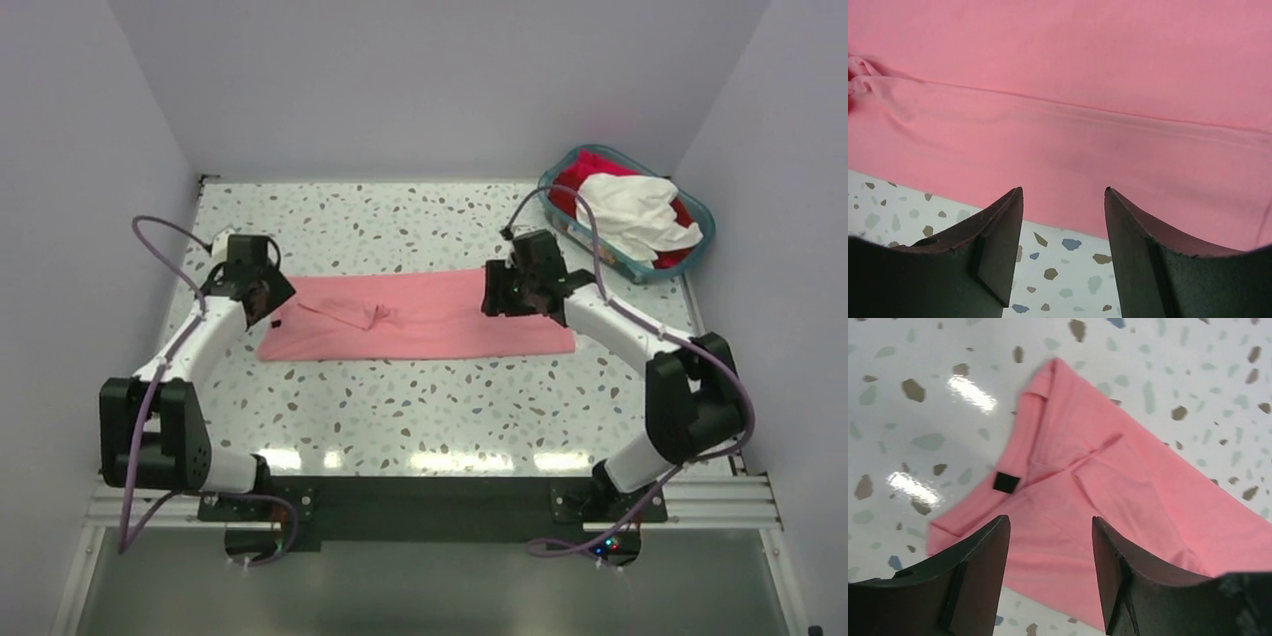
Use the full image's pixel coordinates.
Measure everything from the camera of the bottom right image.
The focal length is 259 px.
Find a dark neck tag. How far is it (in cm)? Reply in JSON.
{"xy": [1007, 483], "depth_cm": 22.8}
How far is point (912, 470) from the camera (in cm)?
21.1
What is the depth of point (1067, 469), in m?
0.241
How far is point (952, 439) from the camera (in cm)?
21.5
